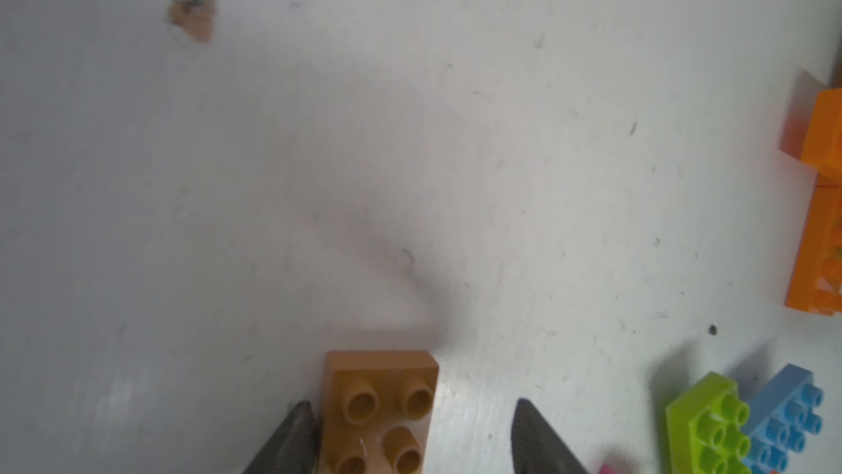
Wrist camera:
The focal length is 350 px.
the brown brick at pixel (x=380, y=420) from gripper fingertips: 0.006 metres.
